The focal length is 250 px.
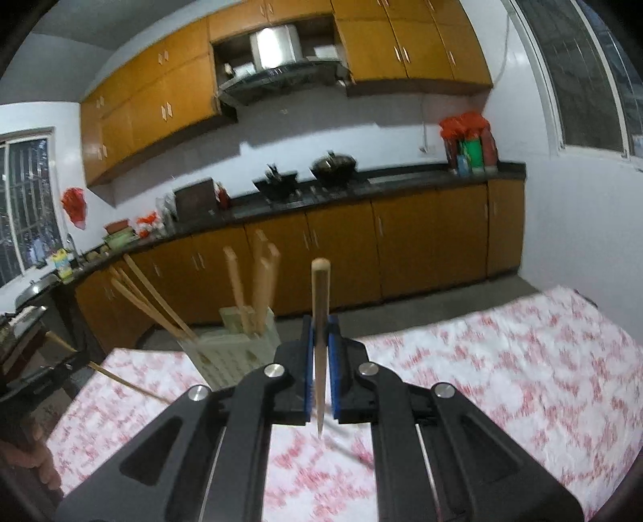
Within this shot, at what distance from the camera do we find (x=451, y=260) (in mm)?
1477

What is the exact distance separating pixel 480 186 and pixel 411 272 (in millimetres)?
740

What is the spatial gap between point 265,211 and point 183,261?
0.706m

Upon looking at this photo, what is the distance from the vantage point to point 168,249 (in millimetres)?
1500

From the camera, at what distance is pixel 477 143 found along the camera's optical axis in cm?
146.2

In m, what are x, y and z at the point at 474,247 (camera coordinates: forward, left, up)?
(1.436, -1.043, 0.097)

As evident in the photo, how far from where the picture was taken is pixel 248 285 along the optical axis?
157.1 cm

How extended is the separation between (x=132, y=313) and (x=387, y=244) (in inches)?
79.07

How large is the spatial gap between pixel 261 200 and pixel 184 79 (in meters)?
1.182

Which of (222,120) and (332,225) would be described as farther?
(222,120)

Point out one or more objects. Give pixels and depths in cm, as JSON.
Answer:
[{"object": "holder", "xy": [237, 353], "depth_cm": 28.8}]

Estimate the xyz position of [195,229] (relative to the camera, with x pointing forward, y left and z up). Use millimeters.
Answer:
(1449, 800, 208)

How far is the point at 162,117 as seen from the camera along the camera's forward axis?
4.401 ft

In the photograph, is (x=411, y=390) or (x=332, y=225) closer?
(x=411, y=390)

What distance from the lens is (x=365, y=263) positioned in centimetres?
150.2

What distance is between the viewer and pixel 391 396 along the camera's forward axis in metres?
0.063

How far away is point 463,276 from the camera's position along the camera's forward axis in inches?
59.73

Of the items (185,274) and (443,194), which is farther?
(185,274)
